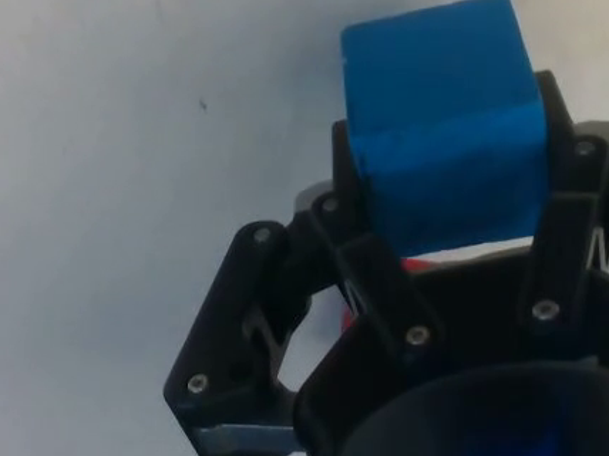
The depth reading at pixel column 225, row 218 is 38.6 centimeters.
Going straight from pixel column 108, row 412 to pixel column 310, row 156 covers 21.8 centimeters.
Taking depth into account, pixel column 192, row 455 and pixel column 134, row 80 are 27.0 centimeters apart.
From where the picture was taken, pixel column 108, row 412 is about 49.0 centimeters away.
